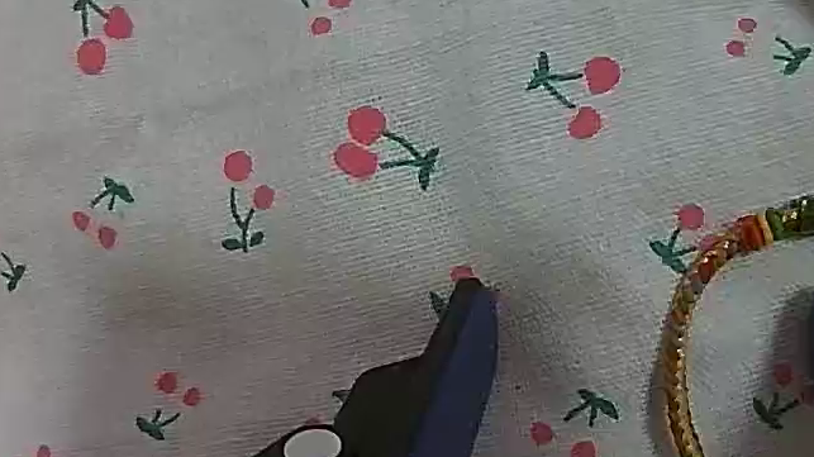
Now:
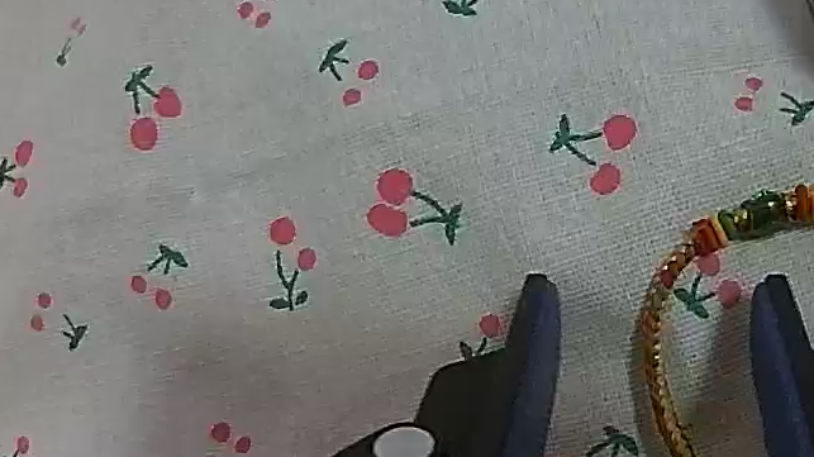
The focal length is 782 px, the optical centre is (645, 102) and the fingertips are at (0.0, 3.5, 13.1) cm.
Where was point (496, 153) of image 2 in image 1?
[471, 93]
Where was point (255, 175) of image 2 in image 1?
[211, 107]
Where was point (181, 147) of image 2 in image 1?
[132, 74]
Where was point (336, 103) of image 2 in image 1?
[303, 32]
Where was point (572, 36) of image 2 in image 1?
out of view
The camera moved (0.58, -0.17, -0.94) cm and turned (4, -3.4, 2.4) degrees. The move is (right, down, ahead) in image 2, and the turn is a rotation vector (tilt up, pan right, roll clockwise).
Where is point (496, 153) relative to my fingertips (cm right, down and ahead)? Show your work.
Same point in image 1: (471, 93)
Lens distortion: small
Without the rotation = (471, 93) rotated by (-4, 3.4, -2.4) degrees = (520, 154)
Shift in x = 520 − 496 = 24 px
Pixels from centre = 520 − 645 = -125 px
Depth = (focal length × move right − pixels from centre × move ahead) / shift = (782 × 0.58 − (-125) × (-0.94)) / 24 = (453.56 − 117.5) / 24 = 336.06 / 24 = 14.0 cm
Right of the camera = (x − centre x) × depth / focal length = (496 − 645) × 14.0 / 782 = -2.7 cm
Down from the camera = (y − centre y) × depth / focal length = (153 − 102) × 14.0 / 782 = 0.9 cm
Offset = (right, down, depth) − fingertips = (-2.7, 0.9, 14.0) − (0.0, 3.5, 13.1) = (-2.7, -2.6, 0.9) cm
Between the fingers? no
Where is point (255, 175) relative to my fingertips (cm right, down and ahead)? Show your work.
Same point in image 1: (211, 107)
Lens distortion: too large to triangulate
Depth by eye ≈ 13.8 cm
Right of the camera ≈ -7.6 cm
Down from the camera ≈ 1.4 cm
Offset = (right, down, depth) − fingertips = (-7.6, 1.4, 13.8) − (0.0, 3.5, 13.1) = (-7.6, -2.1, 0.7) cm
Between the fingers? no
